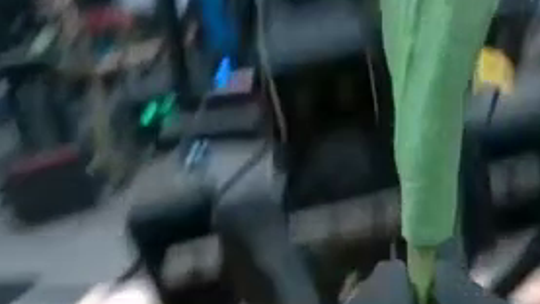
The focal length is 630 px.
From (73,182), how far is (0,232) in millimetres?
523

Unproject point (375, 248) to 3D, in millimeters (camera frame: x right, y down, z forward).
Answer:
(48, 43, 279)

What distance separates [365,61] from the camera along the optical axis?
0.266 m

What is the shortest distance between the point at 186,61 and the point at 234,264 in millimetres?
1134

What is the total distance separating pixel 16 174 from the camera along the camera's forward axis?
3966 millimetres

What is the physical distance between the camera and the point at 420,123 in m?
0.093

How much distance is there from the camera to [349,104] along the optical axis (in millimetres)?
274

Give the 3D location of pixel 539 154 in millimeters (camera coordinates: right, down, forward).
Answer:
(120, 1, 268)

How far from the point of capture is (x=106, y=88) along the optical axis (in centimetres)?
484.8

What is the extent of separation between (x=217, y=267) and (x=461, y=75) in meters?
0.197

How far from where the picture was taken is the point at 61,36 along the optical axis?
175.10 inches

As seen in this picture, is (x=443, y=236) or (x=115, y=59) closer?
(x=443, y=236)

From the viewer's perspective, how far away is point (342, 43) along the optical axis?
10.51 inches

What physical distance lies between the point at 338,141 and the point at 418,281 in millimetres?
192

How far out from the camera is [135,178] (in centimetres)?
472.1

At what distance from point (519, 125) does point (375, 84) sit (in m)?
0.066

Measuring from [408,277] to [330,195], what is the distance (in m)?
0.191

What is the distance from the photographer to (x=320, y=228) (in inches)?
10.97

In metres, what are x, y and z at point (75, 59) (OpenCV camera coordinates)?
(-1.299, -0.622, 4.570)
